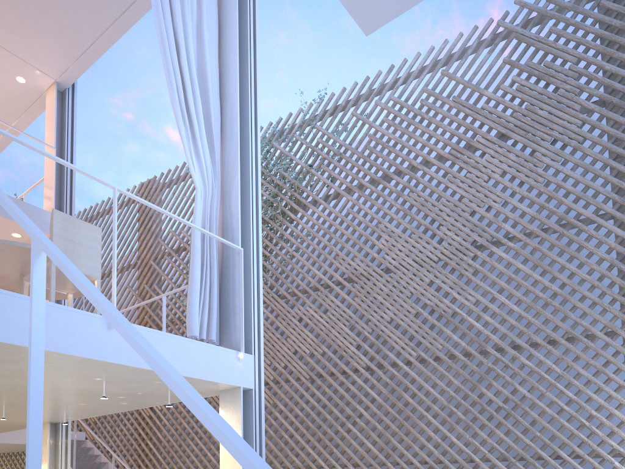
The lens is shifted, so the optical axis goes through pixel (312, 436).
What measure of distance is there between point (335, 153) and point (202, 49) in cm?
204

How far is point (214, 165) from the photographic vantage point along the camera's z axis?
8.13ft

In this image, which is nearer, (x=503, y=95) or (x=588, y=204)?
(x=588, y=204)

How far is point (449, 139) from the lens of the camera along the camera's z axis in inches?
151

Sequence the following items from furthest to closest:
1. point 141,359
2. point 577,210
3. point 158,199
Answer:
point 158,199 → point 577,210 → point 141,359

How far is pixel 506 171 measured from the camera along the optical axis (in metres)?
3.55

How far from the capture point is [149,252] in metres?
5.54

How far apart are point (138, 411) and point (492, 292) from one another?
374 centimetres

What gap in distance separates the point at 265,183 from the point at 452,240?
77.0 inches

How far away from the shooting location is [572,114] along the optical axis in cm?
334

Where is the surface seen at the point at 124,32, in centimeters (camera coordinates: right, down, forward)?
(-123, -264, 328)

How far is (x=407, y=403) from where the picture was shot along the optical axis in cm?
387

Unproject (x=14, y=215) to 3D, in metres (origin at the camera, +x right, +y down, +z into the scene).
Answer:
(-0.41, -0.31, 0.70)

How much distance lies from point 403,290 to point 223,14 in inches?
79.9

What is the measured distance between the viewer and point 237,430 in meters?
2.34

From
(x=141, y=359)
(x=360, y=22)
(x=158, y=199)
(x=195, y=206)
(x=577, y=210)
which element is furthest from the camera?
(x=158, y=199)

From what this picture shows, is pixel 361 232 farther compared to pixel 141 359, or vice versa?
pixel 361 232

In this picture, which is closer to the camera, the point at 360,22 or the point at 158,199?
the point at 360,22

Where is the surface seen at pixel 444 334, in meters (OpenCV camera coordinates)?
(1.29, -1.00, 4.93)

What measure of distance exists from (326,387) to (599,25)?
3.07 m

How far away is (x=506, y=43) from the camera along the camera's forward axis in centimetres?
365

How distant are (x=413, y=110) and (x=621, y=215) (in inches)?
71.2

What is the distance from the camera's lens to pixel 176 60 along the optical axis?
2.30 meters
